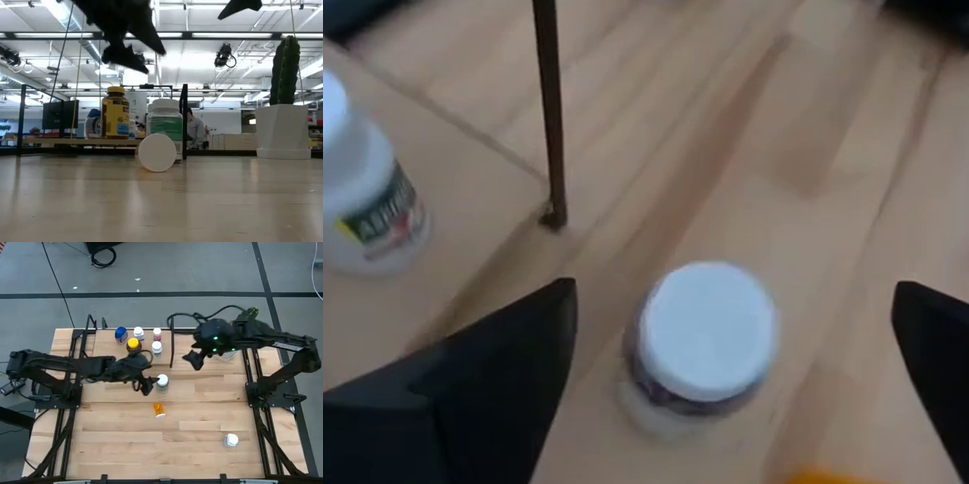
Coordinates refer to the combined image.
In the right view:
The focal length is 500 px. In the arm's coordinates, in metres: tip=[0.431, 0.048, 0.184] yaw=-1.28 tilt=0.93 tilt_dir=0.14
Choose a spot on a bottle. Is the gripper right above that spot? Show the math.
Bottle: at (701, 343)
Spot straight below the gripper: (687, 394)
Error right in the picture: about 0.004 m
Error up in the picture: about 0.017 m
Picture right, in the arm's axes = (cos(yaw), sin(yaw)) = (cos(-1.28), sin(-1.28)) = (0.287, -0.958)
Picture up, in the arm's axes = (-sin(yaw), cos(yaw)) = (0.958, 0.287)
Move = error right * picture right + error up * picture up = 0.004 * (0.287, -0.958) + 0.017 * (0.958, 0.287) = (0.017, 0.001) m
Goal = tip + move = (0.431, 0.048) + (0.017, 0.001) = (0.448, 0.049) m
Length of the move = sqrt(0.017^2 + 0.001^2) = 0.017 m
Lined up (within 0.02 m)? 0.017 < 0.02, so yes
